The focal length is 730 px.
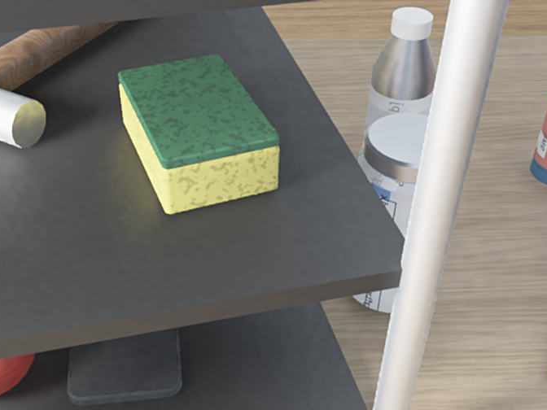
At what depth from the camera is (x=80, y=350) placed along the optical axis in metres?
0.462

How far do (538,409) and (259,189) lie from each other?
23.9cm

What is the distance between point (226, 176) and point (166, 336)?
0.162 meters

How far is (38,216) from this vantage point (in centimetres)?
35.4

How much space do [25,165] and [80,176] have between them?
33mm

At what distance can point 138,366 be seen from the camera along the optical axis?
0.454 m

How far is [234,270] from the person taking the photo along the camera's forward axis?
0.329m

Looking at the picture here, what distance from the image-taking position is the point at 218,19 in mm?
531

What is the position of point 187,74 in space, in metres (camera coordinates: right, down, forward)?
(-0.047, -0.072, 0.399)

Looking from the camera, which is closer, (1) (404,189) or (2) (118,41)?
(1) (404,189)

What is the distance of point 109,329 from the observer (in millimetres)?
306

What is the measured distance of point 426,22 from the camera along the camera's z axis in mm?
551

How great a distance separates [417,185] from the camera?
305 millimetres

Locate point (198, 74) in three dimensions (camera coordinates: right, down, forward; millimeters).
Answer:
(-41, -72, 399)

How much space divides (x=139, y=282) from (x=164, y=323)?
0.073ft
